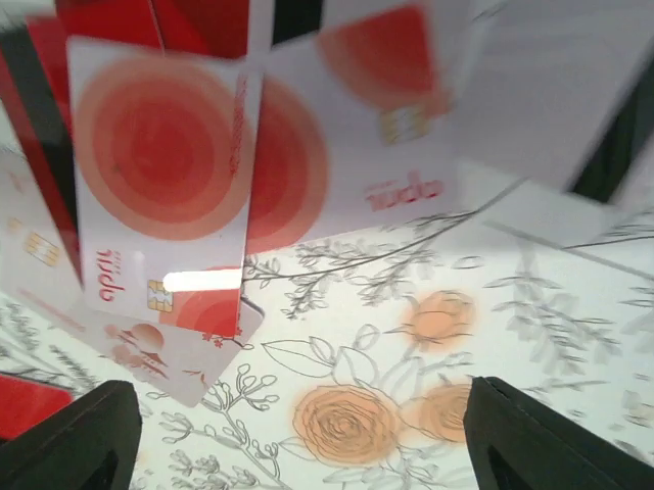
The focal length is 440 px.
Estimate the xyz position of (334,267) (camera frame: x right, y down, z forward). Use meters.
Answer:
(0.002, 0.007, 0.137)

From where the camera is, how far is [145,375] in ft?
0.527

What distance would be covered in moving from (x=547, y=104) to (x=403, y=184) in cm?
4.0

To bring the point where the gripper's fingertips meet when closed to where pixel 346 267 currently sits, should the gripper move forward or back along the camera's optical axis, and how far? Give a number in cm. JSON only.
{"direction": "forward", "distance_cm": 4.2}

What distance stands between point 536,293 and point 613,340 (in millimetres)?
29

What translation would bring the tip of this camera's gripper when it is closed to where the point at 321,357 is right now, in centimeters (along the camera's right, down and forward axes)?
(0.2, 0.4, 5.6)

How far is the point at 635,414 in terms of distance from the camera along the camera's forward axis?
14.8 centimetres

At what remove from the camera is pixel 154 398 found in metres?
0.165

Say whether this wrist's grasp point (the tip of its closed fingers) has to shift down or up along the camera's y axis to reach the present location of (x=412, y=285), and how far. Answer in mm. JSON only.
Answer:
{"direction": "up", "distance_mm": 22}

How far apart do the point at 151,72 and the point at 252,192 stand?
0.140 feet

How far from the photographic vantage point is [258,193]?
12.8cm

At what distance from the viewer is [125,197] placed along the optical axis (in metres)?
0.132

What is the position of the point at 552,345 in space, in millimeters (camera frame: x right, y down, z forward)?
(70, 31, 141)

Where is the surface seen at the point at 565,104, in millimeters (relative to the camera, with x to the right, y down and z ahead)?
(59, -35, 113)

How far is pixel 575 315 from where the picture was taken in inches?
5.36

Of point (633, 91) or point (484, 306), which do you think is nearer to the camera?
point (633, 91)

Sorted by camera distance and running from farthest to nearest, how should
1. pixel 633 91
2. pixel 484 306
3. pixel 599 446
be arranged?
pixel 484 306, pixel 633 91, pixel 599 446

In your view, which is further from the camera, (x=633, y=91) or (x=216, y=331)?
(x=216, y=331)

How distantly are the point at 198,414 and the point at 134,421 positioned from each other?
0.080 m

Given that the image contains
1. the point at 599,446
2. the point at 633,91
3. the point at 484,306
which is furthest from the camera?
the point at 484,306

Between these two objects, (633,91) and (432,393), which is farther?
(432,393)

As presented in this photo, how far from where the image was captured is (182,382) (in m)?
0.160

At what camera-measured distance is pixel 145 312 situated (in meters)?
0.149

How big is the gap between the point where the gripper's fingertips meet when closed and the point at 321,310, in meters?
0.050

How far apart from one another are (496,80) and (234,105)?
0.068 m

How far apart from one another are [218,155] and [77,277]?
0.229 feet

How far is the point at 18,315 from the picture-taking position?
15.6cm
